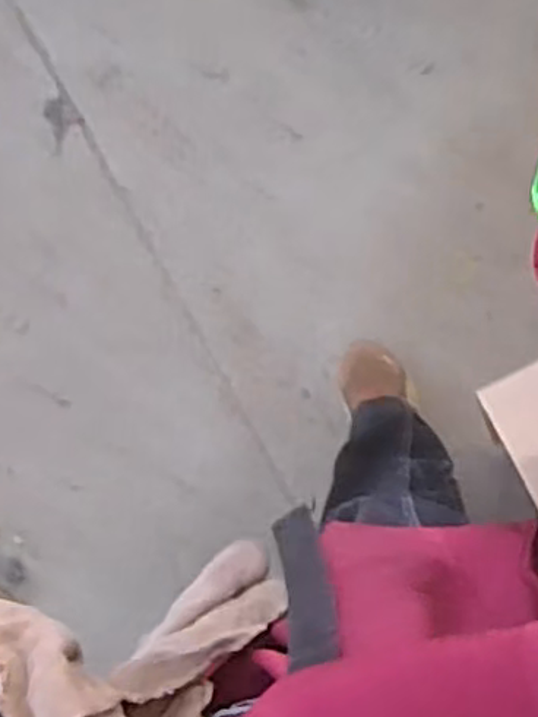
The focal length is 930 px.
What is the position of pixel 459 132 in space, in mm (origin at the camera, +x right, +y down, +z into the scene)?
(251, -292, 1242)

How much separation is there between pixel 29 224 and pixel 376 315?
48.8 cm

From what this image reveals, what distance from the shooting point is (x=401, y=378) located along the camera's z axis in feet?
3.864

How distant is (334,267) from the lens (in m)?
1.248

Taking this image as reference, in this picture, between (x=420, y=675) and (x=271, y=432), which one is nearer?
(x=420, y=675)

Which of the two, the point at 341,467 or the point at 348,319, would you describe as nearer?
the point at 341,467

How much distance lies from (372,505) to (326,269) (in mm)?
465

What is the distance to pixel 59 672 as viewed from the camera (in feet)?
1.266

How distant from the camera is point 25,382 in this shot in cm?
133.0

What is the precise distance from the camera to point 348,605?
561 mm

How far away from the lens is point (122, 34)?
4.057ft

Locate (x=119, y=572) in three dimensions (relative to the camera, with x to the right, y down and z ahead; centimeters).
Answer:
(-20.8, 29.9, 127.9)

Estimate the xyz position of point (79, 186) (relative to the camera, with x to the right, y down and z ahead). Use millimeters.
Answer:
(-252, -226, 1287)

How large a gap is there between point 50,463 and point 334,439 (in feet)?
1.328

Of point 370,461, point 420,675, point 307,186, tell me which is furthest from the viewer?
point 307,186

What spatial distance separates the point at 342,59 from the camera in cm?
122.3

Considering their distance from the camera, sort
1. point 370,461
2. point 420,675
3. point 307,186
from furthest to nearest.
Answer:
point 307,186, point 370,461, point 420,675

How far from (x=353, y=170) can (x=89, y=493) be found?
1.864 ft

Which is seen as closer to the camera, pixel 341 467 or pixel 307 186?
pixel 341 467

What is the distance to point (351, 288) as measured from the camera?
1251mm

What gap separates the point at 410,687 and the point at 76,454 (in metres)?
1.086

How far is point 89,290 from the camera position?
1.309 metres

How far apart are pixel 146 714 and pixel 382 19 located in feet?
3.287
